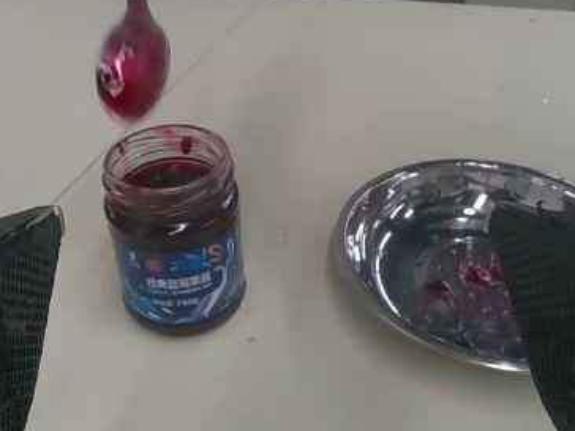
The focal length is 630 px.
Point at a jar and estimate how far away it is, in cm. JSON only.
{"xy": [171, 206], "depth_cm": 24.3}
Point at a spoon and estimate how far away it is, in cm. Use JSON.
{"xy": [133, 65], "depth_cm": 25.6}
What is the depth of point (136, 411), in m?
0.250
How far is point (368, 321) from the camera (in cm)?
28.1
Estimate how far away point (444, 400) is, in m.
0.245
